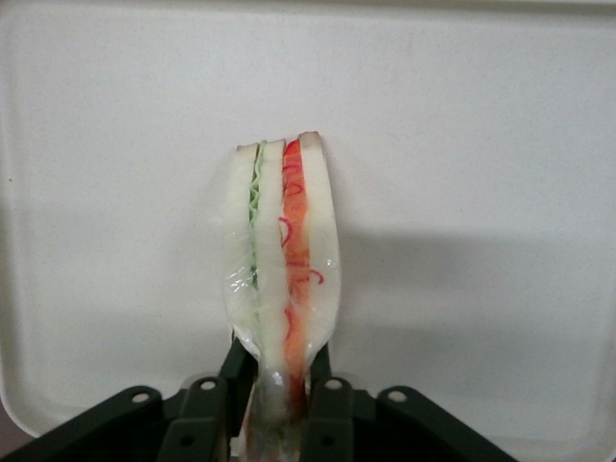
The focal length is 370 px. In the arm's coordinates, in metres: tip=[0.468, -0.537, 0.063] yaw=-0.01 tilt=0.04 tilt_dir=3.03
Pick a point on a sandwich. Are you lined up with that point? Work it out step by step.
Sandwich: at (278, 250)
Going straight down, the gripper lands at: (282, 355)
Error right in the image: about 0.001 m
Error up in the image: about 0.050 m
Image right, in the arm's axes = (cos(yaw), sin(yaw)) = (cos(-0.01), sin(-0.01)) = (1.000, -0.010)
Image up, in the arm's axes = (-sin(yaw), cos(yaw)) = (0.010, 1.000)
Move = error right * image right + error up * image up = 0.001 * (1.000, -0.010) + 0.050 * (0.010, 1.000) = (0.002, 0.050) m
New position = tip + move = (0.468, -0.537) + (0.002, 0.050) = (0.470, -0.487) m
Length of the move = sqrt(0.002^2 + 0.050^2) = 0.050 m
Lined up (within 0.02 m)? 0.050 >= 0.02, so no
